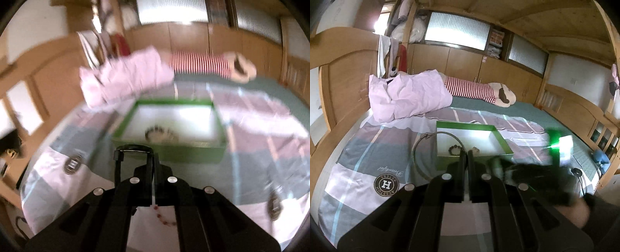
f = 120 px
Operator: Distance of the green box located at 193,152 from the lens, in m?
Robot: 0.248 meters
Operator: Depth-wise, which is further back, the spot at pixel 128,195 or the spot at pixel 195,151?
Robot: the spot at pixel 195,151
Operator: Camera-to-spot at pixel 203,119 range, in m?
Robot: 0.397 meters
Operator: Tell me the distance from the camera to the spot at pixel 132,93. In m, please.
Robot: 0.599 meters
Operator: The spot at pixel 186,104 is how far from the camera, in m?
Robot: 0.397 meters
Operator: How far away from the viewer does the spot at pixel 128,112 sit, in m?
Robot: 0.366 meters
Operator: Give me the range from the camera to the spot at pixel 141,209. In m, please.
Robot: 0.204 meters
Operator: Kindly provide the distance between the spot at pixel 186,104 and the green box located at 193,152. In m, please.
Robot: 0.201 meters
